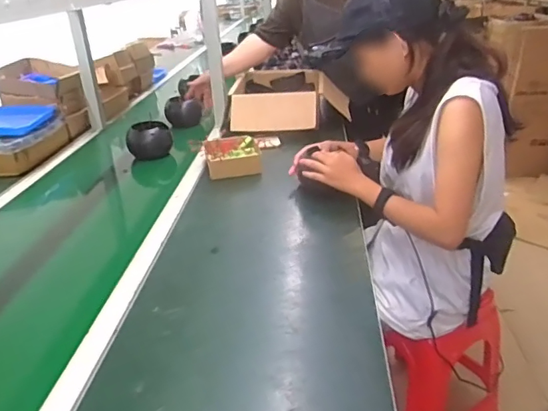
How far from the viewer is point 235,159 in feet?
4.259

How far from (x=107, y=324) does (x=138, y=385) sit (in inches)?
5.61

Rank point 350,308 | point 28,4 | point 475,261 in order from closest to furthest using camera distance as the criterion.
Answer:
point 28,4, point 350,308, point 475,261

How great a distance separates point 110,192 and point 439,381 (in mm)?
1285

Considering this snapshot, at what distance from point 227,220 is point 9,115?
3.127 ft

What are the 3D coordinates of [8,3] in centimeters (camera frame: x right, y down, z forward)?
(-30.8, -23.4, 56.9)

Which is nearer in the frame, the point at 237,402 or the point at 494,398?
the point at 237,402

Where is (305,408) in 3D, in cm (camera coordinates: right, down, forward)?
(3.9, 25.0, 60.4)

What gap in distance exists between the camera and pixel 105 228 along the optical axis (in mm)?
1768

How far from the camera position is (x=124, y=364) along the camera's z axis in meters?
0.680

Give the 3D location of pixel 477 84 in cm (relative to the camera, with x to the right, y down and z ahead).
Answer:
(38.5, -22.9, 92.7)

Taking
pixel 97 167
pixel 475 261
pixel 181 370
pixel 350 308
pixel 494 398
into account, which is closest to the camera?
pixel 181 370

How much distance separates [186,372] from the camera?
67.9cm

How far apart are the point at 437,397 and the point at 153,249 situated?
76.2 centimetres

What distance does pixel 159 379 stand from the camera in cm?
66.3

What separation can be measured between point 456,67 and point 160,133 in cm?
84.3

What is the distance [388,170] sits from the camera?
3.584 feet

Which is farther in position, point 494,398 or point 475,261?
point 494,398

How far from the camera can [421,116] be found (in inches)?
40.48

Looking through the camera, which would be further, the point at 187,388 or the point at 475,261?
the point at 475,261

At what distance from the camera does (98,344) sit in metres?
0.711

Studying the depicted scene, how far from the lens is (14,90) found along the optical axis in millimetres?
1555

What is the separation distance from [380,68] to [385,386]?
645 millimetres
